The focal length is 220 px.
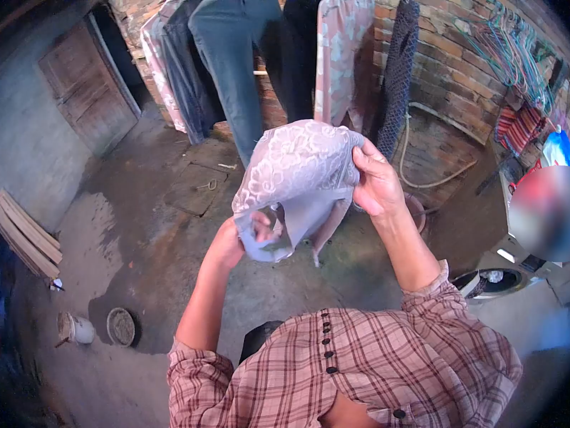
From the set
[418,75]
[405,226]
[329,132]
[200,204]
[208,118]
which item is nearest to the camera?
[329,132]

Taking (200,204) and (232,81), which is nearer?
(232,81)

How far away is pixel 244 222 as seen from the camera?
1.150 feet

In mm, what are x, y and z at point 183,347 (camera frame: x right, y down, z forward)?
(-178, 241, 309)

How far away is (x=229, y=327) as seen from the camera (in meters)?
1.36

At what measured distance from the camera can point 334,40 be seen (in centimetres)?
46.8

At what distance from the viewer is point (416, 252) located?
0.31 meters

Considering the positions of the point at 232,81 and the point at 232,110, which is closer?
the point at 232,81

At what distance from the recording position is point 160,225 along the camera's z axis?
5.894ft

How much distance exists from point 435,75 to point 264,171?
1048mm

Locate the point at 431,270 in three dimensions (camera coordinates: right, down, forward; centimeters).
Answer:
(25.6, 10.2, 31.4)

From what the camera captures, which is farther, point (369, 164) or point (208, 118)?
point (208, 118)

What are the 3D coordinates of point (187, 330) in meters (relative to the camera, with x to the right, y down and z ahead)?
(-0.173, 0.213, 0.327)

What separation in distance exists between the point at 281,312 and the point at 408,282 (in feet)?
3.93

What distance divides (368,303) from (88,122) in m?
3.84

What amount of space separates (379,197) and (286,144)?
0.507ft

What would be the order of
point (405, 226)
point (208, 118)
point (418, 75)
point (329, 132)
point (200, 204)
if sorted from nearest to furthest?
point (329, 132) < point (405, 226) < point (418, 75) < point (208, 118) < point (200, 204)

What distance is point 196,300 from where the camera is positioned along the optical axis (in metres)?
0.35

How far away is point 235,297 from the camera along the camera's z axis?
1.47 metres

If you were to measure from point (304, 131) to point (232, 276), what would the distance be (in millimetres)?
1416

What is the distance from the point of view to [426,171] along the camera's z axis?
1227 millimetres

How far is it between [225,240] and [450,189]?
1.44m

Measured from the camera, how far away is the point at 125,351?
114.5 centimetres
